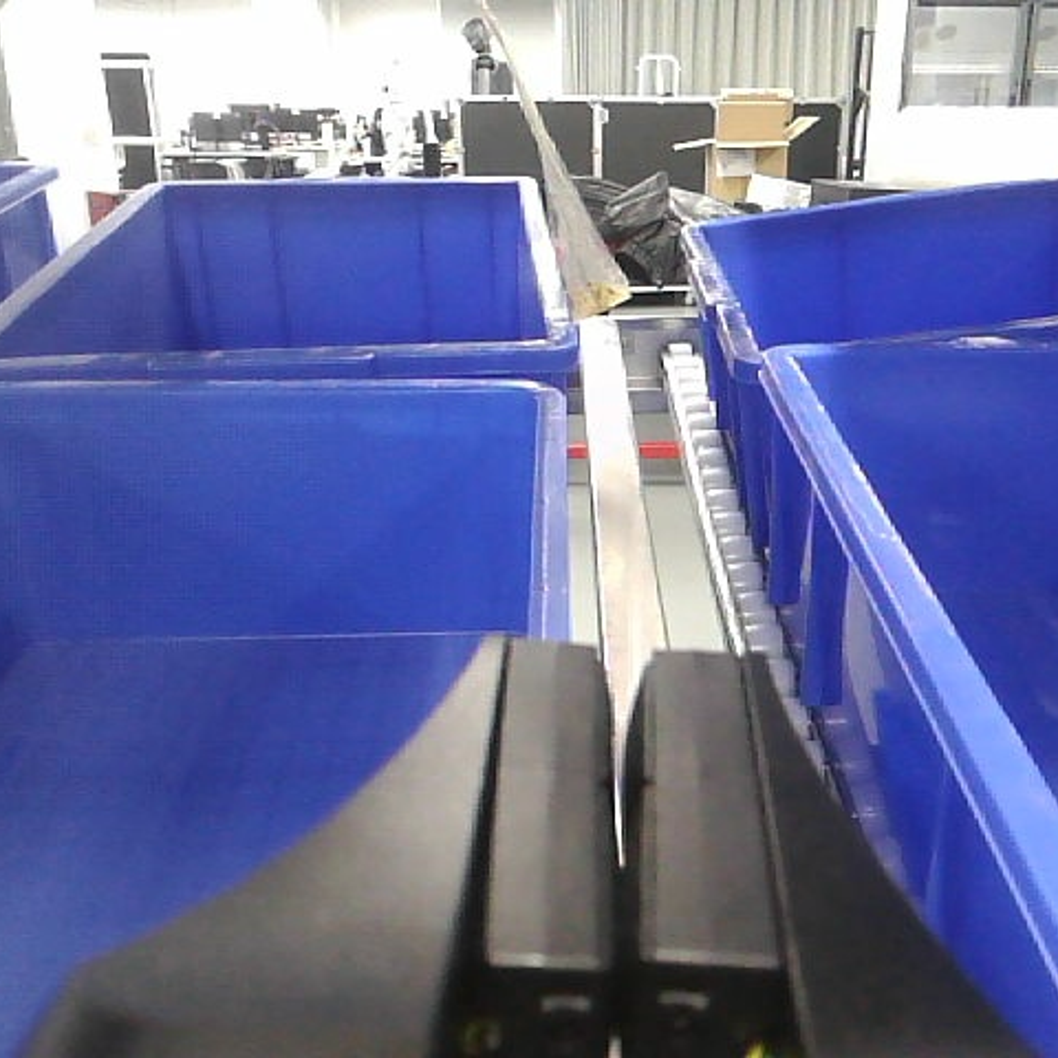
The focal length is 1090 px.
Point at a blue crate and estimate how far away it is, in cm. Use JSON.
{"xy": [265, 276], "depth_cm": 103.5}
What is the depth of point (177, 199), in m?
1.007
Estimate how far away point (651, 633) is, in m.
0.637
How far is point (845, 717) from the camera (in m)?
0.566
